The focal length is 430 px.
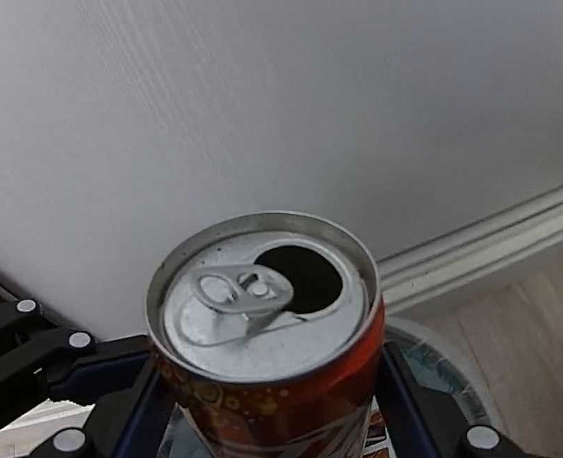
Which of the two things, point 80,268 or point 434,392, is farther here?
point 80,268

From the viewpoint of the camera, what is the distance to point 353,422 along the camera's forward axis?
0.10 metres

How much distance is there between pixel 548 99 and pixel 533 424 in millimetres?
406

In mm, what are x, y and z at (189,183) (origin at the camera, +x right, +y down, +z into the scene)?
(-79, -40, 364)

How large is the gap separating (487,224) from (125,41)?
48.3cm

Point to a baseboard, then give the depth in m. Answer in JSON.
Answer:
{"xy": [503, 238], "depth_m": 0.526}

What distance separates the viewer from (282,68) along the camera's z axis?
301 mm

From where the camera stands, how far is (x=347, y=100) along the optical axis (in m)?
0.34

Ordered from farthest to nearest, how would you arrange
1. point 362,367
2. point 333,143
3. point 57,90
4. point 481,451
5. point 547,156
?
point 547,156
point 333,143
point 57,90
point 362,367
point 481,451

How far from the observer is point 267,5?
25.9 centimetres

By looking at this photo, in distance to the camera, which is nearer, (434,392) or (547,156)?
(434,392)

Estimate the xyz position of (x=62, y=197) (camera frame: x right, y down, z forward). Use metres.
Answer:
(-0.188, -0.029, 0.337)

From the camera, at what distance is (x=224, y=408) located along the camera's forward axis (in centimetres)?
8.4

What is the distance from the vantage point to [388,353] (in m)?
0.11

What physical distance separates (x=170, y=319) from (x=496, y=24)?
1.160ft

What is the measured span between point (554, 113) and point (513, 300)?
28.3cm

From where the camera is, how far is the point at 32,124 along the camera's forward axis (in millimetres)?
277

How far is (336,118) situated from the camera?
0.35 metres
